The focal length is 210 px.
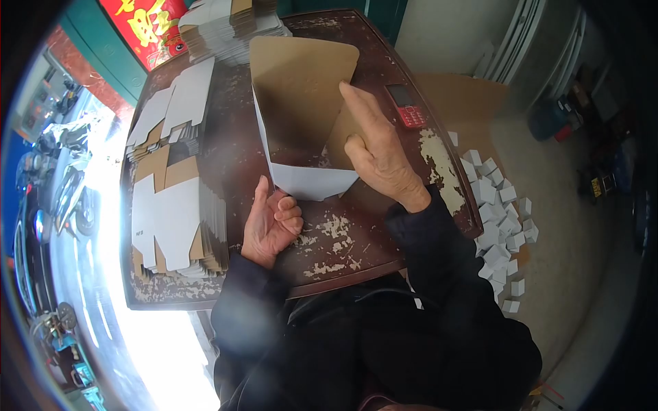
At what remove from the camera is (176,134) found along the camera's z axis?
338 mm

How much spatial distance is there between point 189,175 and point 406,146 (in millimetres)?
428

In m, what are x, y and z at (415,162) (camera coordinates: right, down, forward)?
(0.188, -0.087, 0.406)

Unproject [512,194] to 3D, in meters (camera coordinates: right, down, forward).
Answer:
(1.220, -0.066, 0.962)

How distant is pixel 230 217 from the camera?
0.38 meters

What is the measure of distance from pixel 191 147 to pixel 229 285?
305 millimetres

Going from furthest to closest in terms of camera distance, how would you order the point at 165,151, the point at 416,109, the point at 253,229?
1. the point at 416,109
2. the point at 165,151
3. the point at 253,229

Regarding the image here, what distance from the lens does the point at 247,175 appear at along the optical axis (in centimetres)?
40.2

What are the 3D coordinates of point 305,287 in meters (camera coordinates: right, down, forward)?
(-0.032, 0.144, 0.345)

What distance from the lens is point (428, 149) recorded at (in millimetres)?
413

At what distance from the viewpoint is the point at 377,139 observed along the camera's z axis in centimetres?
20.1

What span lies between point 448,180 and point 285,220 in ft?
1.12

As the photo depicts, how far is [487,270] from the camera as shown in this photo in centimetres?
76.9

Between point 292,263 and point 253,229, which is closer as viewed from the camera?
point 253,229

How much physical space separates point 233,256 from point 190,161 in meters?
0.19

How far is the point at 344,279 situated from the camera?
0.34 meters

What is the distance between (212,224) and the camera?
321 mm

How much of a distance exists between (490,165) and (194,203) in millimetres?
1538

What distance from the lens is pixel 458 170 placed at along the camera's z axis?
1.276 ft

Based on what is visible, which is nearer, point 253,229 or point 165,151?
point 253,229

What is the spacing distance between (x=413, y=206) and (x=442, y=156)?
0.26 metres

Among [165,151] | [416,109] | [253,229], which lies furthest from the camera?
[416,109]
